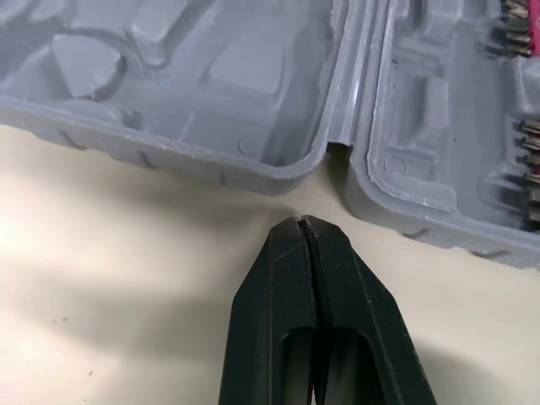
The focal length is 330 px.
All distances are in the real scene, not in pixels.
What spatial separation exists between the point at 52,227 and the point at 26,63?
6.3 cm

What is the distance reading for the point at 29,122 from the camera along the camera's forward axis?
0.337 feet

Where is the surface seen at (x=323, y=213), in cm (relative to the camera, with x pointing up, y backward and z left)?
(-0.4, -10.9, -1.7)

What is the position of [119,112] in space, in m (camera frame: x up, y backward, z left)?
(0.030, -0.110, 0.051)

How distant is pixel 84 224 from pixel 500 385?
0.434ft

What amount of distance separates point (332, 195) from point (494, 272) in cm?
5.8

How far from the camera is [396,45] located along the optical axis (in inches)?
5.26

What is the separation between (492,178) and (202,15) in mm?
126

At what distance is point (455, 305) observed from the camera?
0.100m

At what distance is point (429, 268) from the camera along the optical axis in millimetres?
104

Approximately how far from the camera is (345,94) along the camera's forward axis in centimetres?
11.6

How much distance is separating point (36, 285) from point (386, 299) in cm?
9.7

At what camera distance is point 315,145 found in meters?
0.103

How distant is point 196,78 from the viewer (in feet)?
0.401

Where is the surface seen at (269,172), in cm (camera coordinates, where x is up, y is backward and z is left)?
(0.8, -9.5, 0.1)

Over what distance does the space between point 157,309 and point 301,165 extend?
59 millimetres

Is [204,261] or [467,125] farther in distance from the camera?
[467,125]

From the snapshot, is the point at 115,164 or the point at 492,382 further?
the point at 115,164

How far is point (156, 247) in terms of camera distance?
0.102 metres

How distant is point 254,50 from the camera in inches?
5.03
